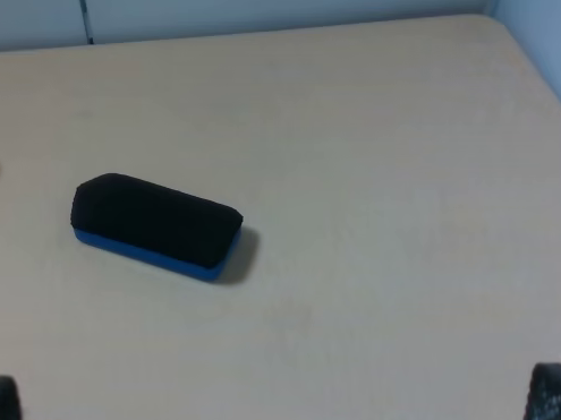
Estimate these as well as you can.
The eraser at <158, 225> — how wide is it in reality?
58 mm

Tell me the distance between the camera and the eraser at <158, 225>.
474 mm

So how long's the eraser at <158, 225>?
119 mm

